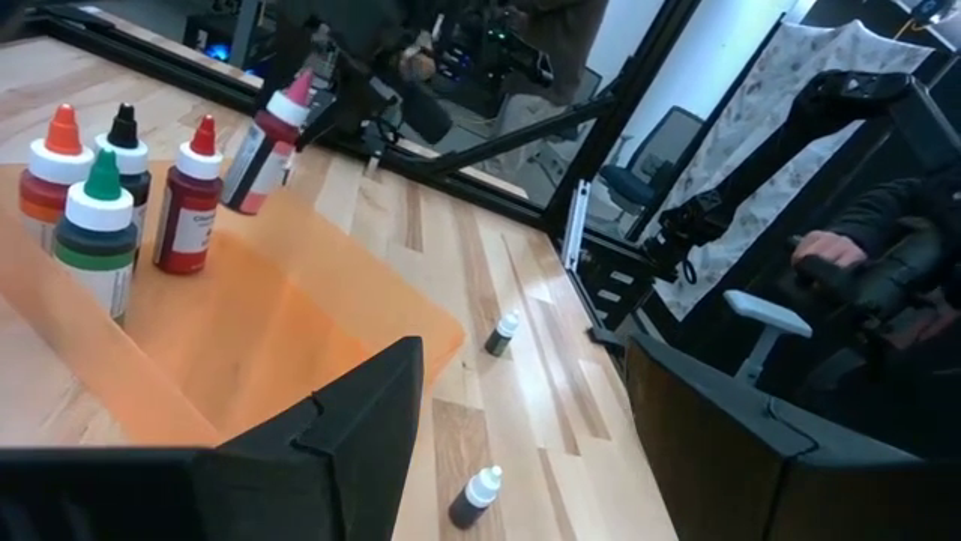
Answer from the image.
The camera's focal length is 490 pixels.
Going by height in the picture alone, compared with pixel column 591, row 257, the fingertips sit lower.
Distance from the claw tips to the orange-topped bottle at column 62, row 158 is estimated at 30cm.
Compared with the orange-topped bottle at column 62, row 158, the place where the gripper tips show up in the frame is lower.
